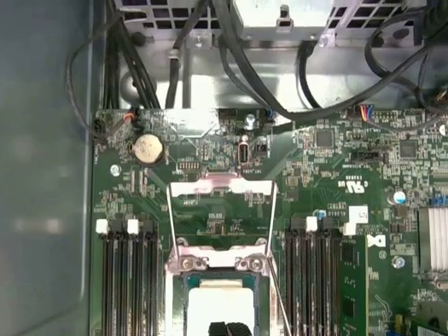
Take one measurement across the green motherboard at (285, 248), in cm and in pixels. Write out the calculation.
True span ≈ 22.5 cm
Edges: (91, 244), (420, 251)
Span in pixels = √((420 − 91)² + (251 − 244)²) = 329 px
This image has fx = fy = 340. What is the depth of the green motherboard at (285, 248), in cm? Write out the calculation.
Depth = focal length × true span ÷ span in pixels = 340 × 22.5 ÷ 329 = 23.3 cm
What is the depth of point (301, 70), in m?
0.246
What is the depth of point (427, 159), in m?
0.233
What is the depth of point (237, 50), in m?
0.177
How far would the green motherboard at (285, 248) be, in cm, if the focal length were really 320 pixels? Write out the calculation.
Depth = focal length × true span ÷ span in pixels = 320 × 22.5 ÷ 329 = 21.9 cm
